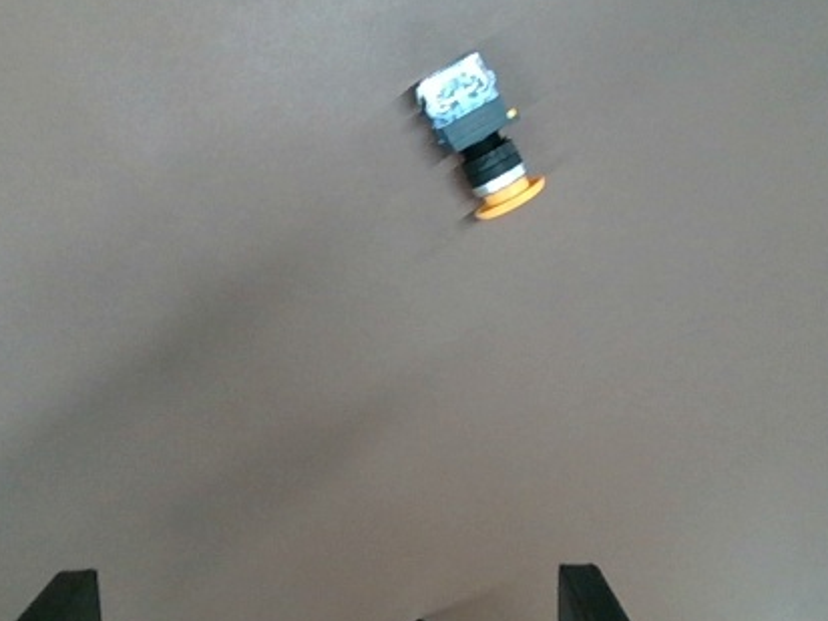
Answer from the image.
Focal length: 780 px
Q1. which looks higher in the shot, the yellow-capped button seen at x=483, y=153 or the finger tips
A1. the yellow-capped button seen at x=483, y=153

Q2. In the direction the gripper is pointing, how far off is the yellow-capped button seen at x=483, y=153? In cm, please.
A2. 23.1 cm

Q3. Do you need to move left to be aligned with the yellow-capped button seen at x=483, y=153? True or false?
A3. false

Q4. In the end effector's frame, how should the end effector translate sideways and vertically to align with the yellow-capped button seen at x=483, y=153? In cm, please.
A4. right by 6.3 cm, then up by 10.5 cm

